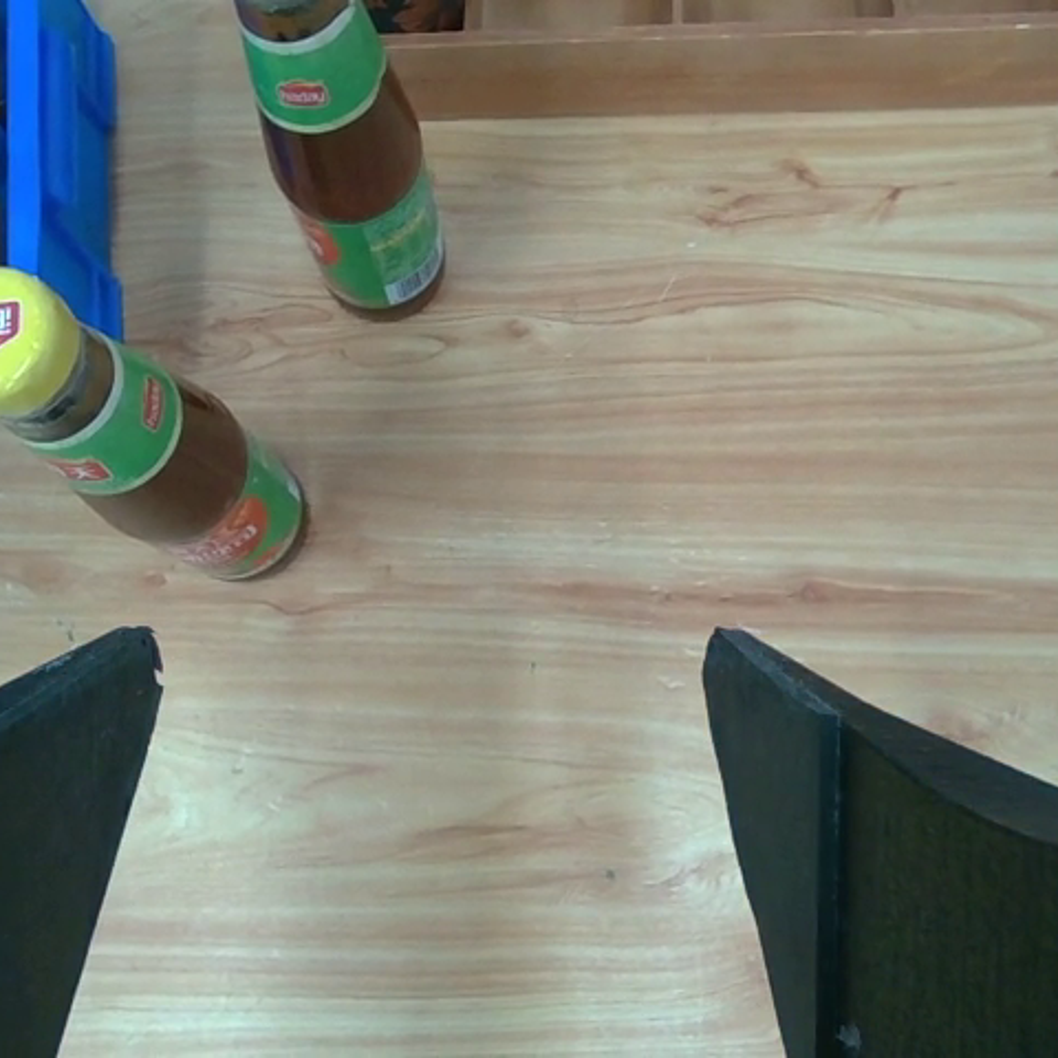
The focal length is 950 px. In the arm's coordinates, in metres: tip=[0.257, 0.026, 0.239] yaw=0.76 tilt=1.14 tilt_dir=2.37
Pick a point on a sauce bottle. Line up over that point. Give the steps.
Sauce bottle: pixel (126, 428)
Spot straight below the gripper: (500, 730)
Offset right in the image ≈ -0.089 m
Offset up in the image ≈ 0.068 m
Image right, in the arm's axes = (cos(yaw), sin(yaw)) = (cos(0.76), sin(0.76)) = (0.725, 0.689)
Image up, in the arm's axes = (-sin(yaw), cos(yaw)) = (-0.689, 0.725)
Move = offset right · image right + offset up · image up = -0.089 · (0.725, 0.689) + 0.068 · (-0.689, 0.725) = (-0.111, -0.012) m
New position = tip + move = (0.257, 0.026) + (-0.111, -0.012) = (0.146, 0.014) m
Distance to move = √((-0.111)² + (-0.012)²) = 0.112 m
Lined up already (within 0.02 m)? 0.112 ≥ 0.02, so no
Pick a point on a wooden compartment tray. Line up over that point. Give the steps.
Wooden compartment tray: pixel (547, 56)
Spot straight below the gripper: (500, 730)
Offset right in the image ≈ 0.023 m
Offset up in the image ≈ 0.267 m
Image right, in the arm's axes = (cos(yaw), sin(yaw)) = (cos(0.76), sin(0.76)) = (0.725, 0.689)
Image up, in the arm's axes = (-sin(yaw), cos(yaw)) = (-0.689, 0.725)
Move = offset right · image right + offset up · image up = 0.023 · (0.725, 0.689) + 0.267 · (-0.689, 0.725) = (-0.167, 0.209) m
New position = tip + move = (0.257, 0.026) + (-0.167, 0.209) = (0.090, 0.235) m
Distance to move = √((-0.167)² + 0.209²) = 0.268 m
Lined up already (within 0.02 m)? 0.268 ≥ 0.02, so no
